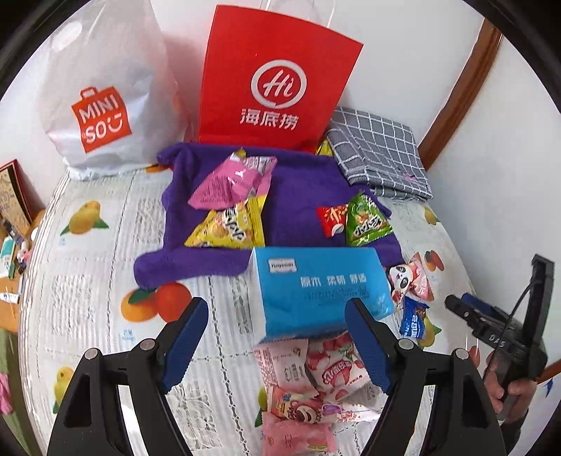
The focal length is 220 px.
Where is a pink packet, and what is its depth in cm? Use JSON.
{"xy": [240, 178], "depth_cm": 24.6}
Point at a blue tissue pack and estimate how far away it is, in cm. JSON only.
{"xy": [301, 288], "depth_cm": 19.1}
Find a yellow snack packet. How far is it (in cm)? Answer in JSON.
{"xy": [236, 227], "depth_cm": 22.7}
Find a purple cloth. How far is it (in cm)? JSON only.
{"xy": [306, 182], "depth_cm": 36.9}
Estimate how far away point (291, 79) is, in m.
0.25
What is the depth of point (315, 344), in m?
0.21
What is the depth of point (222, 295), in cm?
22.7
